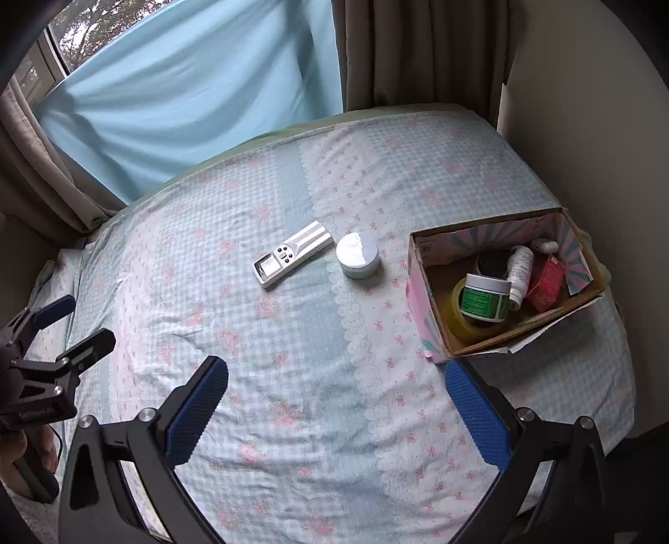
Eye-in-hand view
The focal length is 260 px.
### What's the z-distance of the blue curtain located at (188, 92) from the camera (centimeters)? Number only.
61.5

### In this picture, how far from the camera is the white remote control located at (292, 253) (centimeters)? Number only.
46.0

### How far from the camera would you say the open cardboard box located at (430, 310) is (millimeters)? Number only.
303

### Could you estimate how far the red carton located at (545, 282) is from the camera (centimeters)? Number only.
30.2

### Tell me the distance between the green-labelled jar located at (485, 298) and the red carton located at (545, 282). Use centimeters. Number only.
13.9

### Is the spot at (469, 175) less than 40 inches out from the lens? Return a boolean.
True

